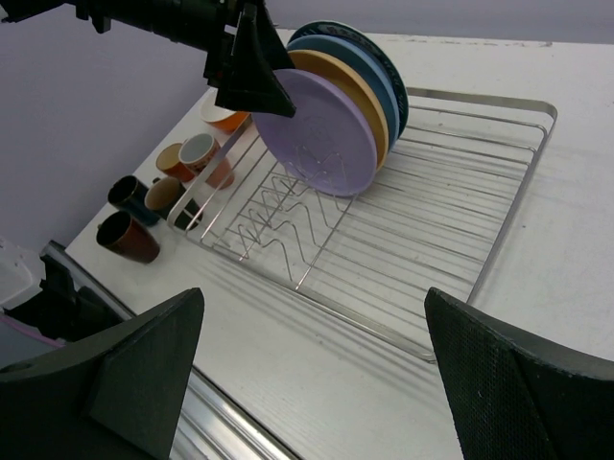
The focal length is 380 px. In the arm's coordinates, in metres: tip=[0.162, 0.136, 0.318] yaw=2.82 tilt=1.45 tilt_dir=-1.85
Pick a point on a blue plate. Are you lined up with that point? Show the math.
Blue plate: at (336, 47)
Spot straight below the gripper: (417, 401)
Offset right in the picture ≈ -0.014 m
Offset up in the picture ≈ 0.354 m
Picture right, in the arm's axes = (cos(yaw), sin(yaw)) = (cos(2.82), sin(2.82)) = (-0.949, 0.316)
Picture up, in the arm's axes = (-sin(yaw), cos(yaw)) = (-0.316, -0.949)
Move = offset right · picture right + offset up · picture up = -0.014 · (-0.949, 0.316) + 0.354 · (-0.316, -0.949) = (-0.099, -0.340) m
Target = tip + move = (0.162, 0.136) + (-0.099, -0.340) = (0.063, -0.204) m
Length of the move = √((-0.099)² + (-0.340)²) = 0.354 m
Lined up (within 0.02 m)? 0.354 ≥ 0.02, so no
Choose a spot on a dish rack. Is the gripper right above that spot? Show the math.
Dish rack: at (363, 256)
Spot straight below the gripper: (417, 401)
Offset right in the picture ≈ -0.044 m
Offset up in the picture ≈ 0.183 m
Picture right, in the arm's axes = (cos(yaw), sin(yaw)) = (cos(2.82), sin(2.82)) = (-0.949, 0.316)
Picture up, in the arm's axes = (-sin(yaw), cos(yaw)) = (-0.316, -0.949)
Move = offset right · picture right + offset up · picture up = -0.044 · (-0.949, 0.316) + 0.183 · (-0.316, -0.949) = (-0.016, -0.188) m
Target = tip + move = (0.162, 0.136) + (-0.016, -0.188) = (0.146, -0.052) m
Length of the move = √((-0.016)² + (-0.188)²) = 0.189 m
Lined up (within 0.02 m)? 0.189 ≥ 0.02, so no
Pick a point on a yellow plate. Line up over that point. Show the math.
Yellow plate: at (317, 62)
Spot straight below the gripper: (417, 401)
Offset right in the picture ≈ -0.037 m
Offset up in the picture ≈ 0.333 m
Picture right, in the arm's axes = (cos(yaw), sin(yaw)) = (cos(2.82), sin(2.82)) = (-0.949, 0.316)
Picture up, in the arm's axes = (-sin(yaw), cos(yaw)) = (-0.316, -0.949)
Move = offset right · picture right + offset up · picture up = -0.037 · (-0.949, 0.316) + 0.333 · (-0.316, -0.949) = (-0.070, -0.328) m
Target = tip + move = (0.162, 0.136) + (-0.070, -0.328) = (0.092, -0.192) m
Length of the move = √((-0.070)² + (-0.328)²) = 0.335 m
Lined up before moving (within 0.02 m)? 0.335 ≥ 0.02, so no
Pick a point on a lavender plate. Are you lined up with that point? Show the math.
Lavender plate: at (324, 146)
Spot straight below the gripper: (417, 401)
Offset right in the picture ≈ -0.065 m
Offset up in the picture ≈ 0.310 m
Picture right, in the arm's axes = (cos(yaw), sin(yaw)) = (cos(2.82), sin(2.82)) = (-0.949, 0.316)
Picture up, in the arm's axes = (-sin(yaw), cos(yaw)) = (-0.316, -0.949)
Move = offset right · picture right + offset up · picture up = -0.065 · (-0.949, 0.316) + 0.310 · (-0.316, -0.949) = (-0.036, -0.315) m
Target = tip + move = (0.162, 0.136) + (-0.036, -0.315) = (0.126, -0.179) m
Length of the move = √((-0.036)² + (-0.315)²) = 0.317 m
Lined up (within 0.02 m)? 0.317 ≥ 0.02, so no
